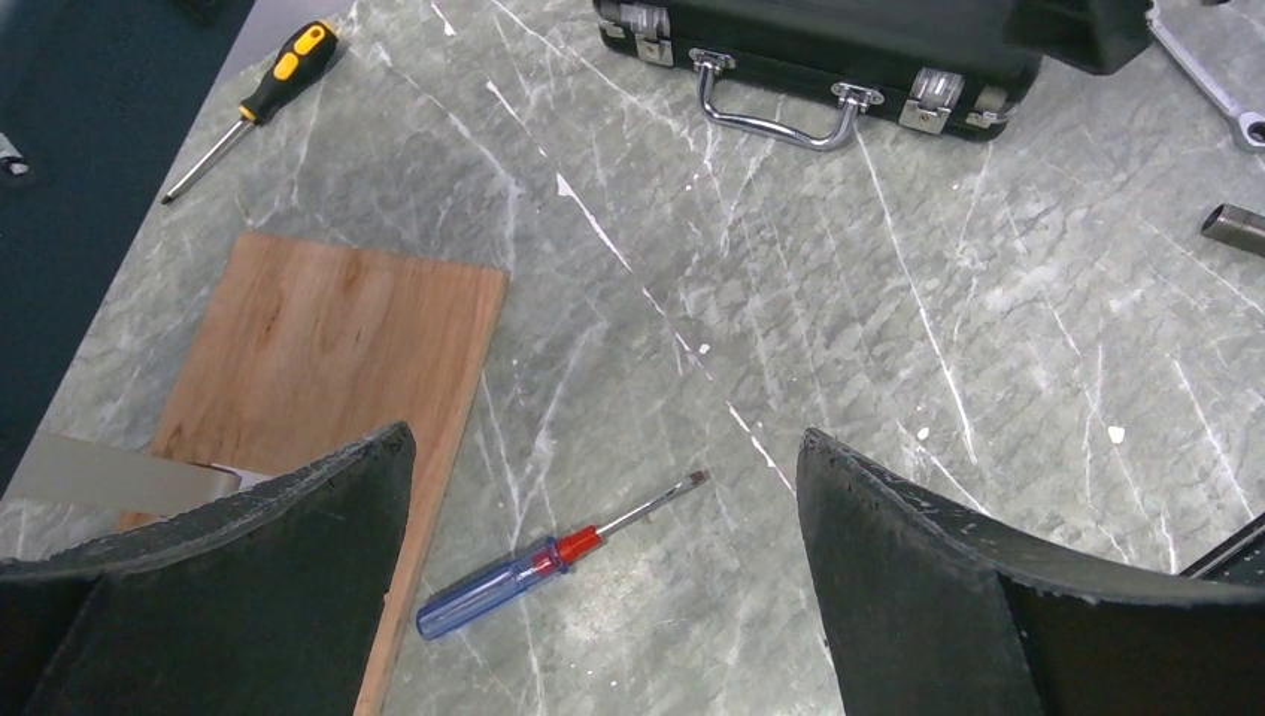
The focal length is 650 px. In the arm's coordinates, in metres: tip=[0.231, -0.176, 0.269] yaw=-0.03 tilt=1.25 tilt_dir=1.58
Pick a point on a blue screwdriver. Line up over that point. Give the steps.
Blue screwdriver: pixel (515, 575)
Spot straight below the gripper: (675, 538)
Offset right in the image ≈ -0.094 m
Offset up in the image ≈ -0.022 m
Image right, in the arm's axes = (cos(yaw), sin(yaw)) = (cos(-0.03), sin(-0.03)) = (1.000, -0.030)
Image up, in the arm's axes = (-sin(yaw), cos(yaw)) = (0.030, 1.000)
Move = offset right × image right + offset up × image up = -0.094 × (1.000, -0.030) + (-0.022) × (0.030, 1.000) = (-0.095, -0.019) m
Goal = tip + move = (0.231, -0.176) + (-0.095, -0.019) = (0.136, -0.195) m
Distance to move = √((-0.095)² + (-0.019)²) = 0.097 m
Lined up to begin with (within 0.02 m)? 0.097 ≥ 0.02, so no
